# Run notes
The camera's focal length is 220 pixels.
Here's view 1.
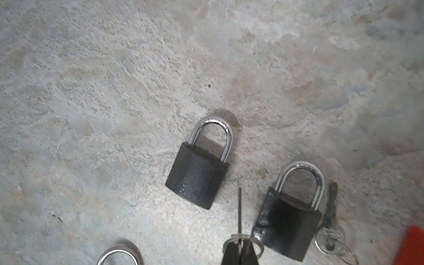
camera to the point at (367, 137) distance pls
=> about 116 mm
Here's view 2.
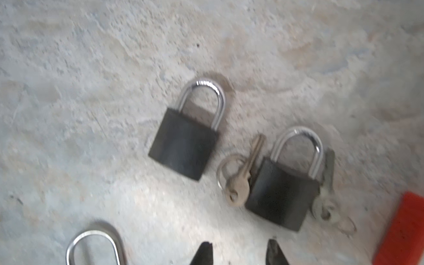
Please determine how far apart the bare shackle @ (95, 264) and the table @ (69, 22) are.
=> about 140 mm
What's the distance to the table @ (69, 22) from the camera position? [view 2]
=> about 139 mm
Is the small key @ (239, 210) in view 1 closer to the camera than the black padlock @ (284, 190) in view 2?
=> no
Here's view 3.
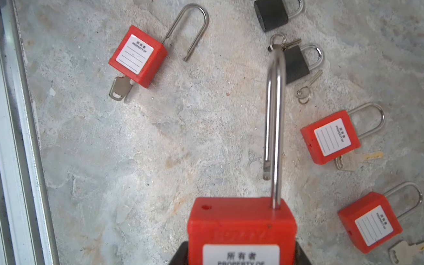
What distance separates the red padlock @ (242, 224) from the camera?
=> about 73 mm
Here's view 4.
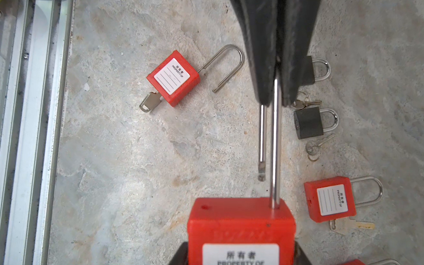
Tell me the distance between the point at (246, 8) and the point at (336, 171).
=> about 241 mm
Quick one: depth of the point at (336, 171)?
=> about 245 mm
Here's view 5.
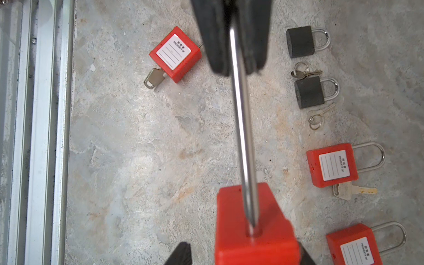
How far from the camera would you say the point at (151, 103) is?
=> about 274 mm
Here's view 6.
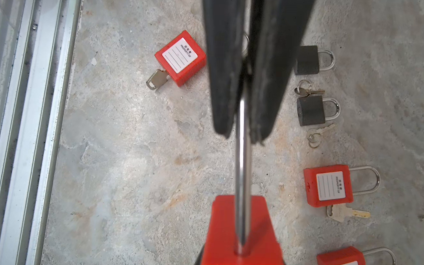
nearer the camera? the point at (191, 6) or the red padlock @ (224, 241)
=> the red padlock @ (224, 241)
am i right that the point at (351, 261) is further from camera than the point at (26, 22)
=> no
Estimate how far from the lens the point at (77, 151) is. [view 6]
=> about 268 mm
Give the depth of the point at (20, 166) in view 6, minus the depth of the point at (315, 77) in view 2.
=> 151 mm
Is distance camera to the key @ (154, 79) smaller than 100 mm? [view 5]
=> no
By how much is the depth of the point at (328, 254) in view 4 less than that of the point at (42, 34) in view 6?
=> 40 mm
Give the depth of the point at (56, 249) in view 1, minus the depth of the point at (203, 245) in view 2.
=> 84 mm
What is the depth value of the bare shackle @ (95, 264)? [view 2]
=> about 147 mm
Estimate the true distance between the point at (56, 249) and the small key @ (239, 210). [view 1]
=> about 143 mm
